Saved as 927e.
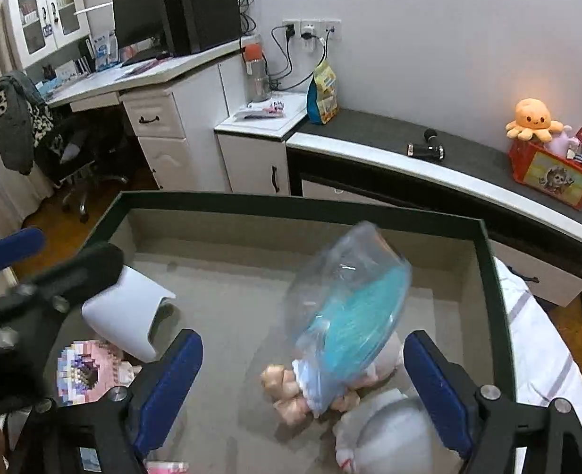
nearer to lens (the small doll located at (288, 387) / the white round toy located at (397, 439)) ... The white round toy.
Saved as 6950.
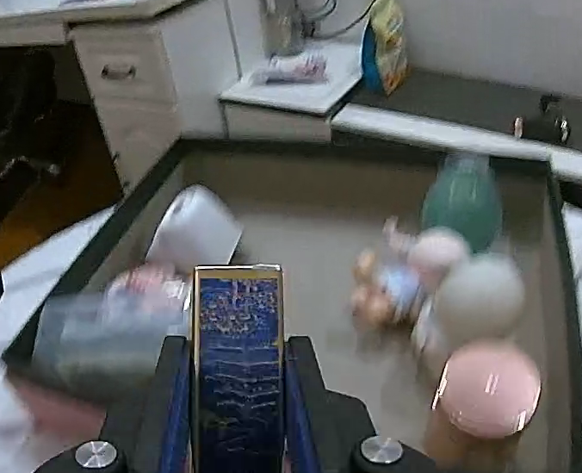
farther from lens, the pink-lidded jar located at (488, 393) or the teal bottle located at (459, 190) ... The teal bottle.
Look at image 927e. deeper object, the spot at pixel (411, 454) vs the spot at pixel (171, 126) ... The spot at pixel (171, 126).
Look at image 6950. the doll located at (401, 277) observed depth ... 11.7 inches.
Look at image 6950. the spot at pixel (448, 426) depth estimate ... 8.1 inches.
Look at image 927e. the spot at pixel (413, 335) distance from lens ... 3.9 inches.
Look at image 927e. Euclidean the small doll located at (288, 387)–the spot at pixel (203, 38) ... 45.4 inches.
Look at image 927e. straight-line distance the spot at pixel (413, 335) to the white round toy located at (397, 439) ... 1.6 inches.
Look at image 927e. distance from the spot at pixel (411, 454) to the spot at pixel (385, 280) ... 2.8 inches.
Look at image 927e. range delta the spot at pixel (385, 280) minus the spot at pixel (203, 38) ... -29.9 inches.
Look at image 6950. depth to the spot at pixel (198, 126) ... 49.4 inches.
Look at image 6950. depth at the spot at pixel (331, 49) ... 54.7 inches.
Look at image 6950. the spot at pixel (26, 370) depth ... 9.3 inches.
